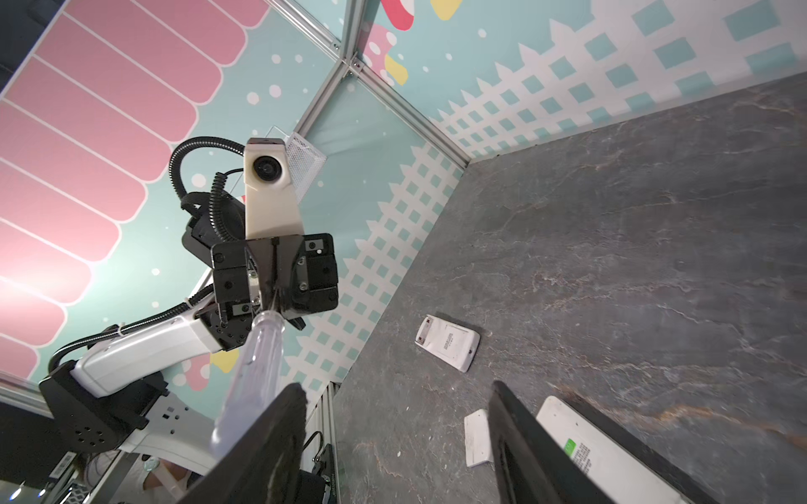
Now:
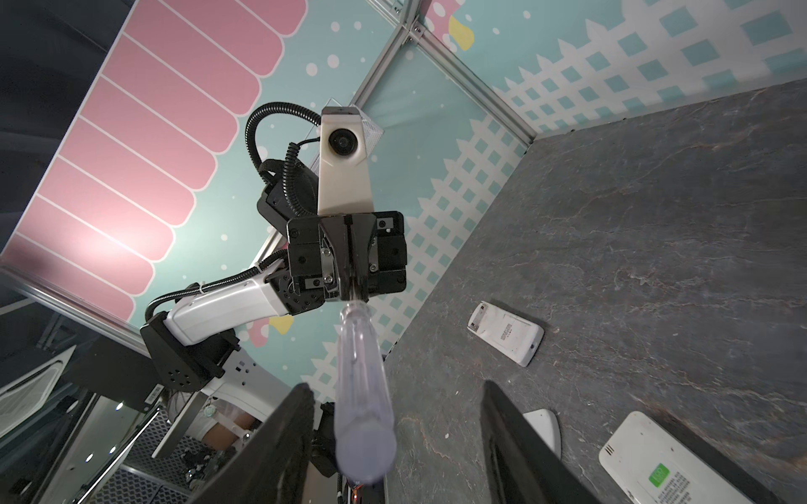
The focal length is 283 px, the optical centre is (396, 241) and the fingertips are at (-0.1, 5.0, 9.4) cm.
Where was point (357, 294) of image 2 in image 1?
[276, 305]
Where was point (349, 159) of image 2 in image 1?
[274, 184]
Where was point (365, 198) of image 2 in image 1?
[293, 221]
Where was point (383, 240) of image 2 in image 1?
[313, 261]
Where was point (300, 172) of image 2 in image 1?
[228, 203]
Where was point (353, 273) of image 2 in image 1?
[276, 286]
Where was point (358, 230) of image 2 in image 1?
[284, 249]
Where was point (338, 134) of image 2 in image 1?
[262, 161]
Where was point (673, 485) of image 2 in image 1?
[578, 455]
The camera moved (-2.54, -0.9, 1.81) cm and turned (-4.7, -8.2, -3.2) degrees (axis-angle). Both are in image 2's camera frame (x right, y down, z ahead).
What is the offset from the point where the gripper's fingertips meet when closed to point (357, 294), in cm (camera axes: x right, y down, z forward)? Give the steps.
Match in image 1: (276, 305)
Lens distortion: small
With the camera's turn undone = (276, 305) rotated by (4.7, 8.2, 3.2) degrees = (320, 273)
Parallax in x = 320 - 357 = -37 px
Pixels from centre = 320 - 396 = -76 px
Depth = (focal length * move right - pixels from centre * move ahead) / parallax = (283 * (-2.54) - (-76) * 1.81) / (-37) = (-718.82 - (-137.56)) / (-37) = -581.26 / (-37) = 15.7 cm
Right of the camera = (x - centre x) * depth / focal length = (357 - 396) * 15.7 / 283 = -2.2 cm
Down from the camera = (y - centre y) * depth / focal length = (294 - 241) * 15.7 / 283 = 2.9 cm
From the fingertips = (right, down, depth) - fingertips = (-2.2, 2.9, 15.7) - (-0.1, 5.0, 9.4) = (-2.1, -2.1, 6.3) cm
If I closed now, would that point be between the fingertips? no
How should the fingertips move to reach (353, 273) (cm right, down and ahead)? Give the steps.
Match in image 1: (276, 286)
Lens distortion: small
With the camera's turn undone = (276, 286) rotated by (4.7, 8.2, 3.2) degrees = (321, 256)
Parallax in x = 321 - 353 = -32 px
Pixels from centre = 321 - 396 = -75 px
Depth = (focal length * move right - pixels from centre * move ahead) / parallax = (283 * (-2.54) - (-75) * 1.81) / (-32) = (-718.82 - (-135.75)) / (-32) = -583.07 / (-32) = 18.2 cm
Right of the camera = (x - centre x) * depth / focal length = (353 - 396) * 18.2 / 283 = -2.8 cm
Down from the camera = (y - centre y) * depth / focal length = (273 - 241) * 18.2 / 283 = 2.1 cm
From the fingertips = (right, down, depth) - fingertips = (-2.8, 2.1, 18.2) - (-0.1, 5.0, 9.4) = (-2.7, -2.9, 8.8) cm
If I closed now, would that point be between the fingertips? no
